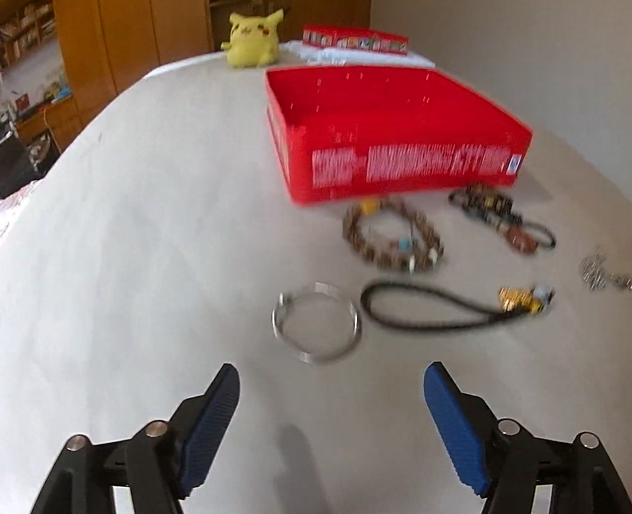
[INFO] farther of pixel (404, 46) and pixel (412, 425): pixel (404, 46)
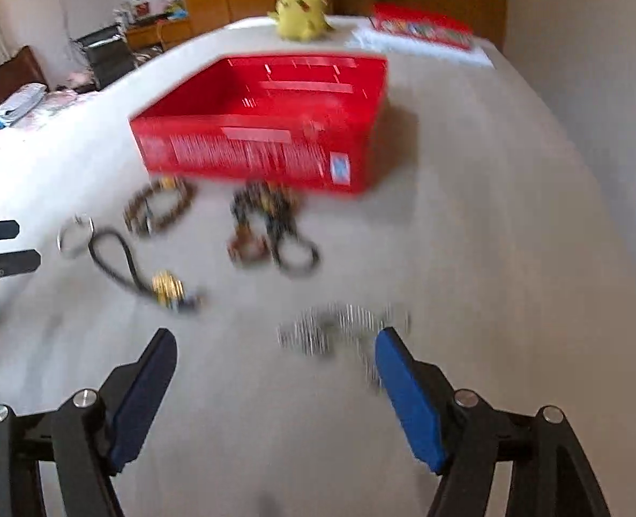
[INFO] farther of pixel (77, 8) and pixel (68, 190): pixel (77, 8)
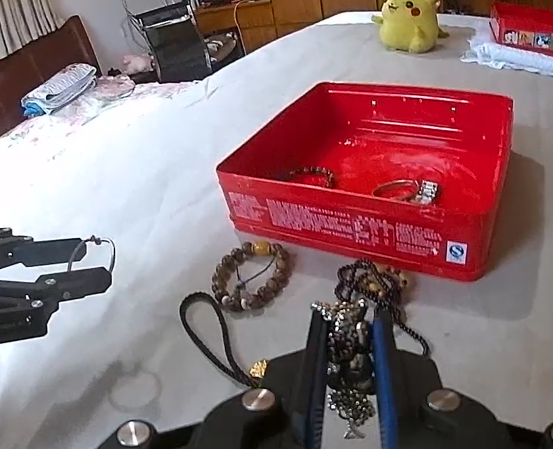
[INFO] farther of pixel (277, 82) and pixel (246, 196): pixel (277, 82)
